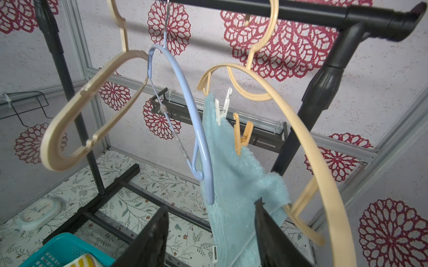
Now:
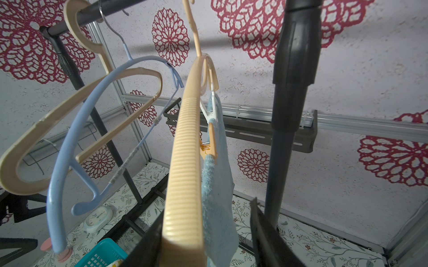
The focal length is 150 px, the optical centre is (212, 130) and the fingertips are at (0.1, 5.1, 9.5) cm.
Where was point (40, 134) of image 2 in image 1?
[81, 103]
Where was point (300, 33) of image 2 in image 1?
[331, 80]
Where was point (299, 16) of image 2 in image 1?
[333, 71]
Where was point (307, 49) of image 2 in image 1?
[333, 90]
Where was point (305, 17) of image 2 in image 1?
[336, 73]
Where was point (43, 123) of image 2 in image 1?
[85, 93]
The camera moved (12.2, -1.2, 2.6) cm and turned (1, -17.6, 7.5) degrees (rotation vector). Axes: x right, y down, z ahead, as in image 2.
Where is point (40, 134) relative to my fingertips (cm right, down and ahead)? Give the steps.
Match in image 1: (81, 103)
Lens distortion: small
With the camera's turn undone = (81, 103) rotated by (-1, 17.6, -7.5) degrees = (145, 122)
Disparity in x = 145 - 40 = 105 px
Pixels from centre = 145 - 212 = -67 px
Depth = (focal length * move right - pixels from centre * move ahead) / disparity = (150 * 12.2 - (-67) * 2.6) / 105 = (1830 - (-174.2)) / 105 = 2004.2 / 105 = 19.1 cm
Right of the camera: about -22.1 cm
Down from the camera: about 0.5 cm
Offset = (right, down, depth) - fingertips = (-22.1, 0.5, 19.1) - (0.1, 5.1, 9.5) = (-22.2, -4.6, 9.6) cm
Between the fingers? no
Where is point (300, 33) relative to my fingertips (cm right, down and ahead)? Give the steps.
Match in image 1: (331, 80)
Lens distortion: small
With the camera's turn undone = (331, 80) rotated by (-1, 17.6, -7.5) degrees = (420, 40)
Disparity in x = 420 - 300 = 120 px
Pixels from centre = 420 - 212 = 208 px
Depth = (focal length * move right - pixels from centre * move ahead) / disparity = (150 * 12.2 - 208 * 2.6) / 120 = (1830 - 540.8) / 120 = 1289.2 / 120 = 10.7 cm
Right of the camera: about 6.3 cm
Down from the camera: about -6.5 cm
Offset = (right, down, depth) - fingertips = (6.3, -6.5, 10.7) - (0.1, 5.1, 9.5) = (6.2, -11.6, 1.2) cm
Between the fingers? no
